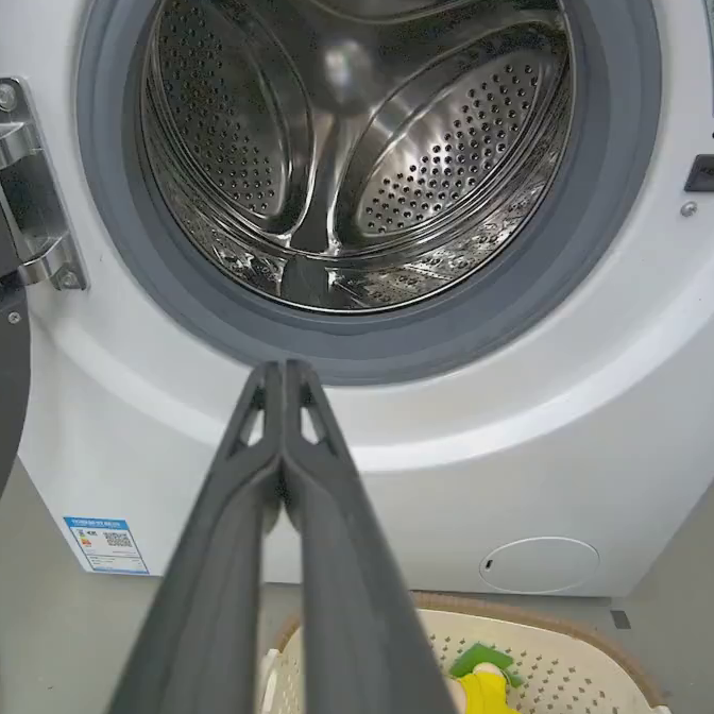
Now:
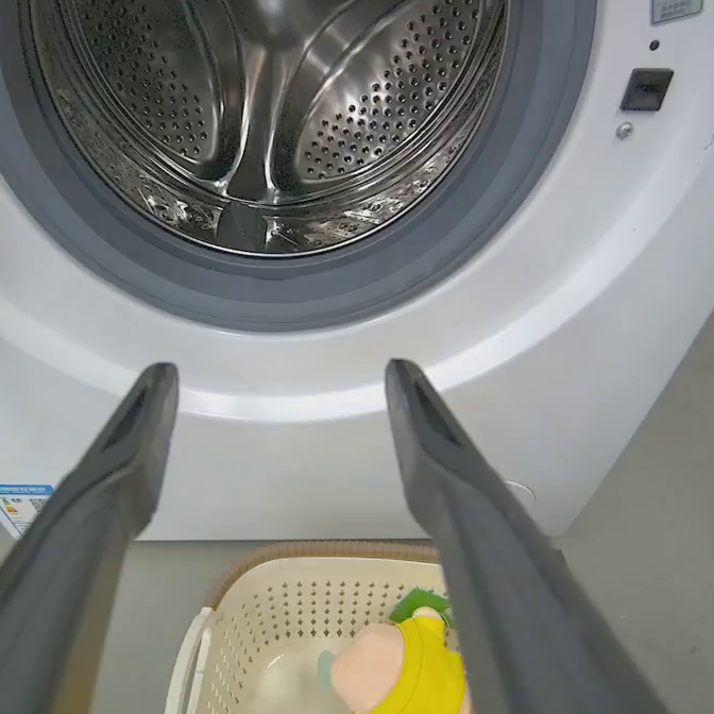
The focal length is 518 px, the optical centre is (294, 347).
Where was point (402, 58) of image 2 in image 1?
[462, 122]
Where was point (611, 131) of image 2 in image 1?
[676, 209]
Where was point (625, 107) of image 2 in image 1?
[689, 188]
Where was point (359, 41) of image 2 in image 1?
[422, 109]
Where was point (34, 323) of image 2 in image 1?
[127, 371]
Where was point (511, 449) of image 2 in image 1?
[575, 507]
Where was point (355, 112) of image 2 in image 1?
[415, 171]
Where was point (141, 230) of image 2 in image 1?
[222, 286]
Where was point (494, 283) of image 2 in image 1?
[560, 345]
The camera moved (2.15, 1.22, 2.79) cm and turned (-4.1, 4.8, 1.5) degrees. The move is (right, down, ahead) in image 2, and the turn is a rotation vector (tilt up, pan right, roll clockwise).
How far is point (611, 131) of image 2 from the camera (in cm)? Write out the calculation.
Match in image 1: (676, 209)
Lens distortion: too large to triangulate
Depth ≈ 29.2 cm
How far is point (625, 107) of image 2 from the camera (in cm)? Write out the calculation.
Match in image 1: (689, 188)
Lens distortion: too large to triangulate
Depth ≈ 28.1 cm
